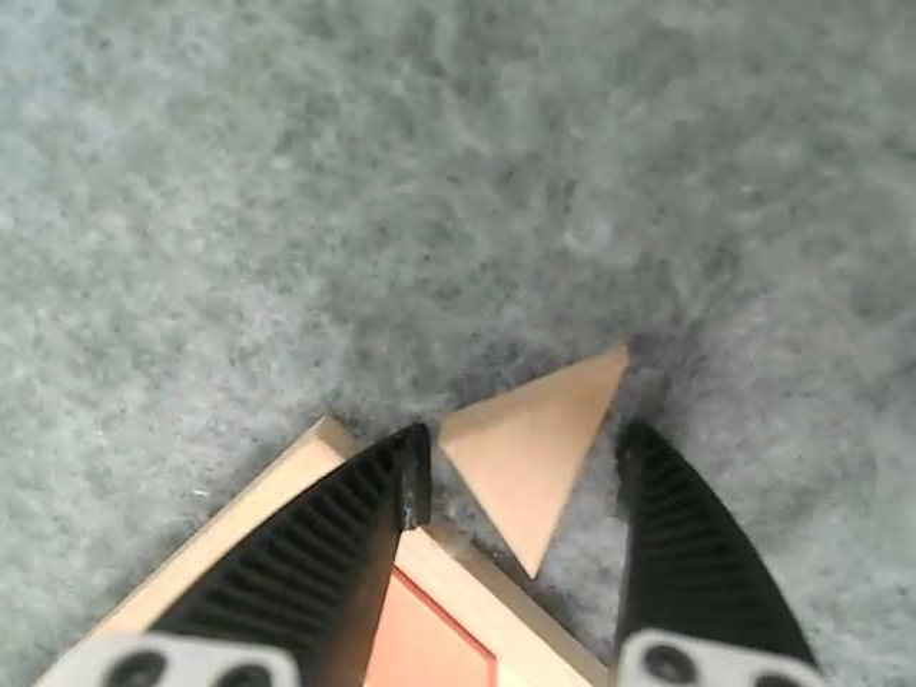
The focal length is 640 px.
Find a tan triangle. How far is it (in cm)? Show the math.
Location: (541, 418)
Endpoints: (459, 410), (583, 463)
Size in the image = sqrt((583 - 459)**2 + (463 - 410)**2) = 135 px
True size ~ 2.4 cm
Depth = focal length * true size / size in the image = 640 * 2.4 / 135 = 11.4 cm
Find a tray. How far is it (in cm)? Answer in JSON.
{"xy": [279, 487], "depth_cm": 12.0}
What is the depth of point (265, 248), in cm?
11.3
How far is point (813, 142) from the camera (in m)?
0.096
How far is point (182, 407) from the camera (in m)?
0.127
